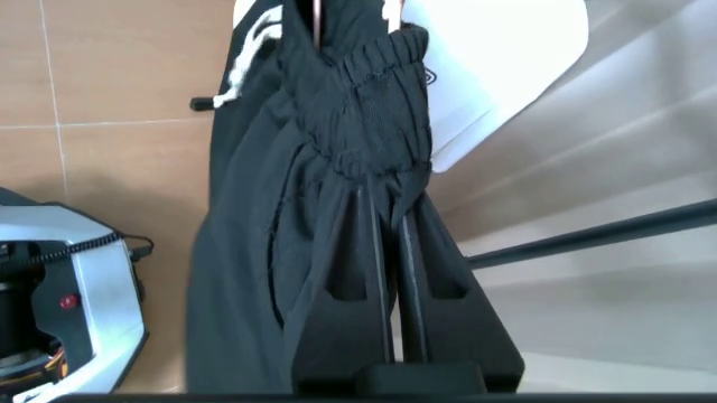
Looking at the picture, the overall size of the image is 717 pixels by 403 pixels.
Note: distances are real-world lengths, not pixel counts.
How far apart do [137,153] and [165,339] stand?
56.6 centimetres

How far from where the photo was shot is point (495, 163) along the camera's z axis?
0.754m

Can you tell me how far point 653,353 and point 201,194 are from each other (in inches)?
46.28

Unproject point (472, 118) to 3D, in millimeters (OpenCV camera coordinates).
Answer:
(220, -160, 691)

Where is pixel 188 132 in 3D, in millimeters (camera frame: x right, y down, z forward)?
(-567, -232, 1206)

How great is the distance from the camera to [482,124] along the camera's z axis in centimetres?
68.3

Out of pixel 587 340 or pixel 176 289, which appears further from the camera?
pixel 176 289

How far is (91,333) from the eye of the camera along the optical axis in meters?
0.765

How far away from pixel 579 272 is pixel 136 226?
3.707 ft

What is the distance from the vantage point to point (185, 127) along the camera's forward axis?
1204 mm

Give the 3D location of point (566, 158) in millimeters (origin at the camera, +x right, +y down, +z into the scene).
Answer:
(355, -73, 608)

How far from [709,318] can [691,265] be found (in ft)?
0.242

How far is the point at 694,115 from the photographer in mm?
451

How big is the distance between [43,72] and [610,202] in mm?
1458

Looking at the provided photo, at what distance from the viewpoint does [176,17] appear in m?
1.292

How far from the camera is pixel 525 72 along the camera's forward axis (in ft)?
1.977

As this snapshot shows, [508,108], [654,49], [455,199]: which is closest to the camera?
[654,49]

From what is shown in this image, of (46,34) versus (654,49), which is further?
(46,34)

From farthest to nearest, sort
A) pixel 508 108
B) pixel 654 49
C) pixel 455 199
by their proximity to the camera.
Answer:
pixel 455 199
pixel 508 108
pixel 654 49

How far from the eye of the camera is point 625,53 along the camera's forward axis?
508mm

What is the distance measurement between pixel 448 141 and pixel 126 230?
930 millimetres

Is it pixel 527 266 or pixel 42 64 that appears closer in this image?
pixel 527 266

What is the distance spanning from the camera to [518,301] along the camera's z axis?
78.6 cm
